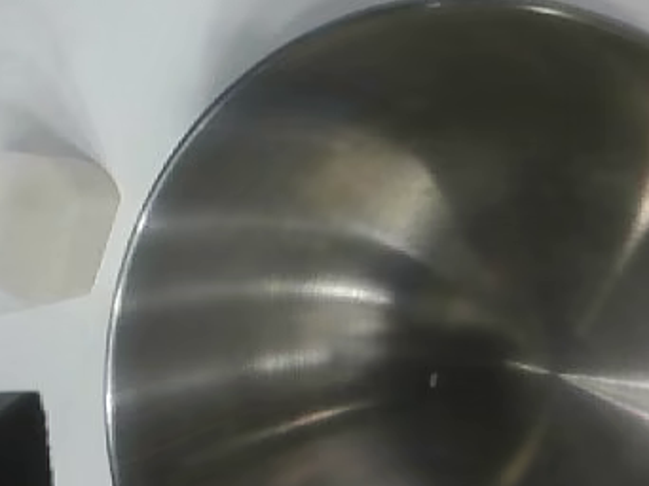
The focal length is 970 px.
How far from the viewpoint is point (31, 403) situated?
120 millimetres

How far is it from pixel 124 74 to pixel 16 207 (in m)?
0.089

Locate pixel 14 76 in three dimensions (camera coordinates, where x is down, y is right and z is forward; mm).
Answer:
(-68, -126, 405)

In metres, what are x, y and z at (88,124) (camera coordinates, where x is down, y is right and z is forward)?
(-0.047, -0.092, 0.387)

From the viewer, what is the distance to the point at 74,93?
39.1 cm

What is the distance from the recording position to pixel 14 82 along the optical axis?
0.404 m

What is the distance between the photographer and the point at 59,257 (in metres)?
0.343

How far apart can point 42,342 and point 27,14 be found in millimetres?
133

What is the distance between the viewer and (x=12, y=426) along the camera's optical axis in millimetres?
113

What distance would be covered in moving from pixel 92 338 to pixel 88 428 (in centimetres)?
3.3

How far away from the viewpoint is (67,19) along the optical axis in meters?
0.394

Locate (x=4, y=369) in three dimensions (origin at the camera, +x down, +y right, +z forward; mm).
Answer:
(49, -125, 396)

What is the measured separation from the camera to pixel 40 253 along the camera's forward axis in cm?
33.2

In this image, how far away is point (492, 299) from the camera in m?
0.293

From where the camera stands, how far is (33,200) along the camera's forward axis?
0.318 meters

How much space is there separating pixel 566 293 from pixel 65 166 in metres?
0.175
